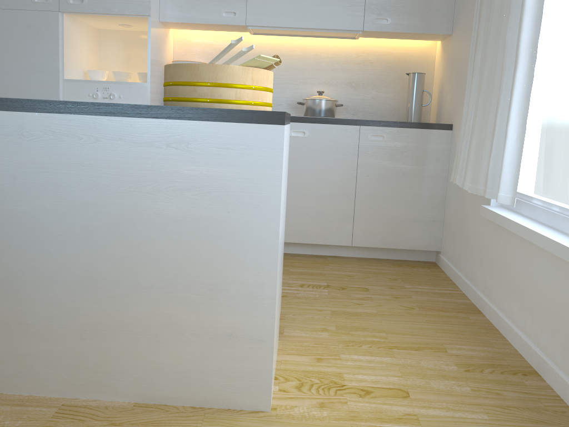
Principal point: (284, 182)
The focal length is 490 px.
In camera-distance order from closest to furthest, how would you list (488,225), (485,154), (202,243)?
(202,243) < (485,154) < (488,225)

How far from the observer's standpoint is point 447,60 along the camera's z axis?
3414mm

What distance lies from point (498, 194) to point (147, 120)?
1.51 metres

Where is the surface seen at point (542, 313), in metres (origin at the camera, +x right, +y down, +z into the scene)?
(1.01, 0.51, 1.92)

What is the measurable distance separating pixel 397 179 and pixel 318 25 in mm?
1169

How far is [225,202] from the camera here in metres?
1.49

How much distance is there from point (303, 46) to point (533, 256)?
7.74 ft

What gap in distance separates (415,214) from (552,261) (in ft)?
4.67

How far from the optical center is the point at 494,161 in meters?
2.20

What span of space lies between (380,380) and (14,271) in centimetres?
131

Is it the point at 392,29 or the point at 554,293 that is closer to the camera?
the point at 554,293

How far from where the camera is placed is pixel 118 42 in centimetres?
379

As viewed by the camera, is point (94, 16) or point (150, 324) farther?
point (94, 16)

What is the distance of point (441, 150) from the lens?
3226mm

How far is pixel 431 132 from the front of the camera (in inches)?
126

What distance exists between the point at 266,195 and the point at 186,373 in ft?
2.07

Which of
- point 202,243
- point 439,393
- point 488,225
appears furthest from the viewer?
point 488,225

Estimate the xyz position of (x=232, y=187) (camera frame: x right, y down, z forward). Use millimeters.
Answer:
(-157, 16, 1484)

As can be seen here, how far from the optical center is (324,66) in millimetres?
3763

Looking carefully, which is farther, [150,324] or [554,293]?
[554,293]

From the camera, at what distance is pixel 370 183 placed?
3.27 meters

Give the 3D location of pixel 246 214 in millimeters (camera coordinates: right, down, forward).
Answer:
(-114, 98, 1492)

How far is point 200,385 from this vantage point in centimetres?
157
